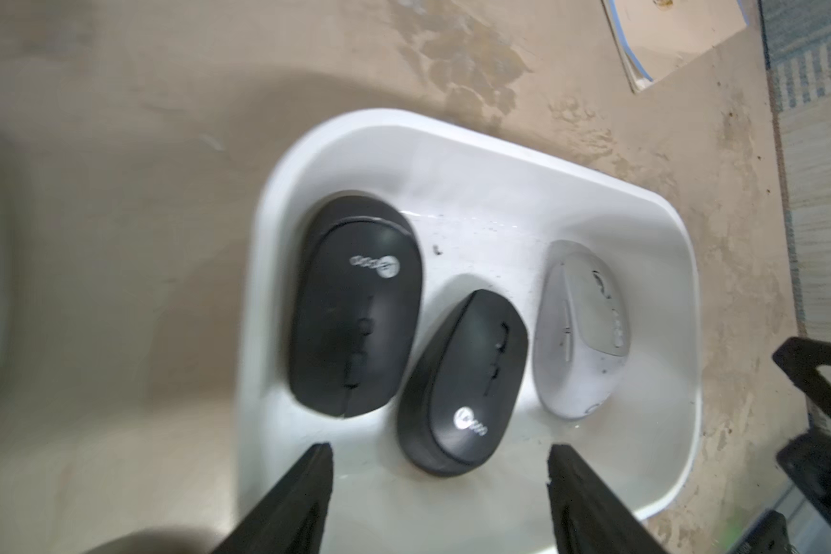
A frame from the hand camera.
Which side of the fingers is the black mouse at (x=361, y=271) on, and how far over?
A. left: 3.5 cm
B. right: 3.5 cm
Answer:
A. left: 3.5 cm
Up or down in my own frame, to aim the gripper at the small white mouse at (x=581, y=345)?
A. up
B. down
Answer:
B. down
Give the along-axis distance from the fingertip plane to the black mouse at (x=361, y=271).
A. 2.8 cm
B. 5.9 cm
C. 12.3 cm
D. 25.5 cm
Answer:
B. 5.9 cm
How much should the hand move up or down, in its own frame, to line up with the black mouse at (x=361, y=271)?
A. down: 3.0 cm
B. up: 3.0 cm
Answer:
B. up: 3.0 cm
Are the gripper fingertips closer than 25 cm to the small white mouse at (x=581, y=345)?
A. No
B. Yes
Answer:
B. Yes
